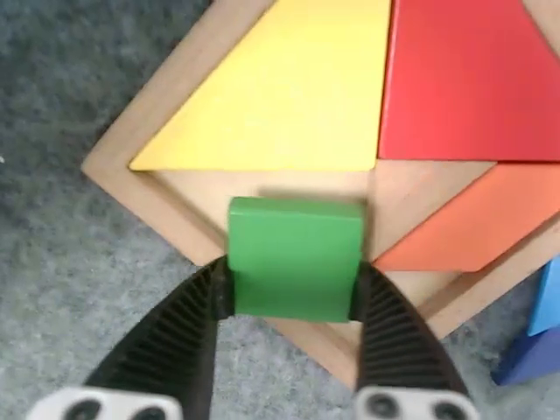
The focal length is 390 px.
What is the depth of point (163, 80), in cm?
10.6
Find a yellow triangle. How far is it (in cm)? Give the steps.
Position in the image: (289, 97)
Edges: (260, 18), (260, 171)
Apparent size = 171 - 18 = 153 px
Physical size ≈ 4.0 cm
Depth = focal length × physical size / apparent size = 390 × 4.0 / 153 = 10.2 cm
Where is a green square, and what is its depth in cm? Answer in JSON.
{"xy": [295, 257], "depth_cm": 11.0}
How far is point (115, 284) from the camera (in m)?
0.136
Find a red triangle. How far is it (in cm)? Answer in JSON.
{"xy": [464, 79], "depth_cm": 10.6}
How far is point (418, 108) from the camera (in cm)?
10.8
